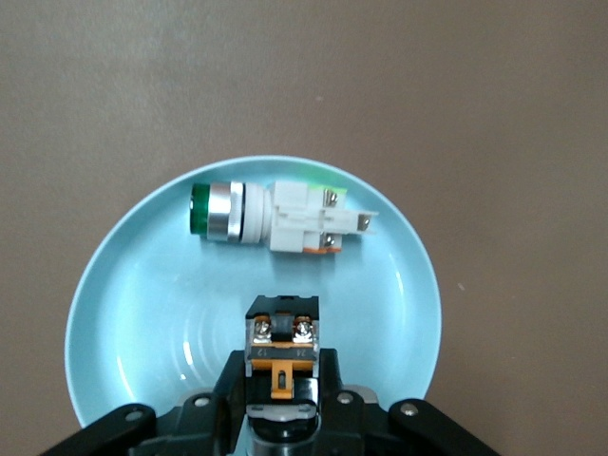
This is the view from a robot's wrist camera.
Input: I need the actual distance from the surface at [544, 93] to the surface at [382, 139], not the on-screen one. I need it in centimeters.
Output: approx. 11.1 centimeters
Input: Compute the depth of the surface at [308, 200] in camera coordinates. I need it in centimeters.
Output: approx. 16.3 centimeters
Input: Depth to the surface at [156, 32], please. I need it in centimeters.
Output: approx. 17.1 centimeters
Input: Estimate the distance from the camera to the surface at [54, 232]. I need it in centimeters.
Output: approx. 17.0 centimeters
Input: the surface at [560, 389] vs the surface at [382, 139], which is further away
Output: the surface at [560, 389]
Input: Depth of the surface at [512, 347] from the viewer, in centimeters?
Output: approx. 23.8 centimeters
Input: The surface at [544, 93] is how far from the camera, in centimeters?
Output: approx. 22.3 centimeters
